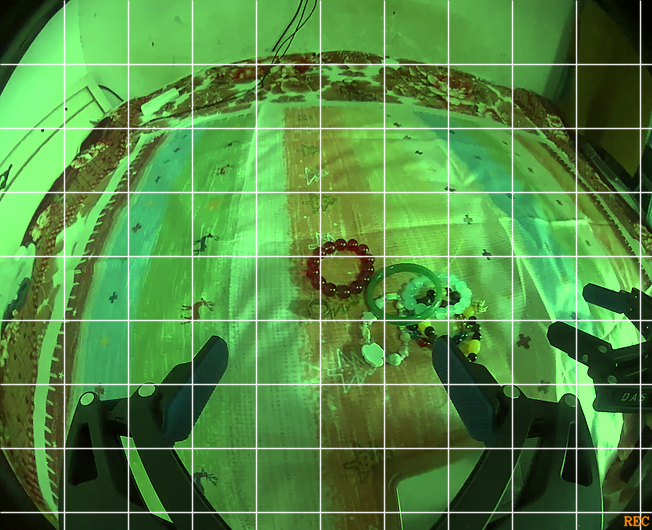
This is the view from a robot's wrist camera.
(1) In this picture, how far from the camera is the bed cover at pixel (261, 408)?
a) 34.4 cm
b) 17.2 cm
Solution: b
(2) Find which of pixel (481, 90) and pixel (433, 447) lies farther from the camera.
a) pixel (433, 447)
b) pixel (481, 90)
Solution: b
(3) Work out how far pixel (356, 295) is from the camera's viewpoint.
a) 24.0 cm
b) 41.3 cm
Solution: a
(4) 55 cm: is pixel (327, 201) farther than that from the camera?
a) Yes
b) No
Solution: b
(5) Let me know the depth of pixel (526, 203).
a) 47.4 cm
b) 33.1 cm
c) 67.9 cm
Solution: b
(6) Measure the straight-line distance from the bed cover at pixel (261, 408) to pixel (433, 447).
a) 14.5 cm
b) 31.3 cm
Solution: a
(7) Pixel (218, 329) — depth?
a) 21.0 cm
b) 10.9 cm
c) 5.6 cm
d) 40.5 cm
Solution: a
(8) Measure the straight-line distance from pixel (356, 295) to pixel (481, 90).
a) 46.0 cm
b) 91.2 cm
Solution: b
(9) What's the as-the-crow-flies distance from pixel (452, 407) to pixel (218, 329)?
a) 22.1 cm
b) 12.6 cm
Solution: a
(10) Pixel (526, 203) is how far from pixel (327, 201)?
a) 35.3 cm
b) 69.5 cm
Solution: a
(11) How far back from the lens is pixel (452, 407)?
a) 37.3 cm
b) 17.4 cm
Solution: b
